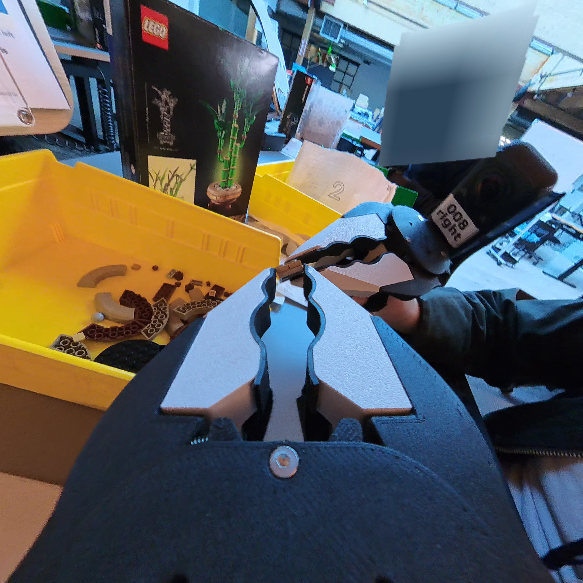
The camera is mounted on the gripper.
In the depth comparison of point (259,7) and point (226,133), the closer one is point (226,133).
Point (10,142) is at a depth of 60.8 in.
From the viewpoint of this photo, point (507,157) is 6.4 in away.
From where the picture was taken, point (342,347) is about 3.2 in away.
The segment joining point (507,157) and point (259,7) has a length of 54.1 in.
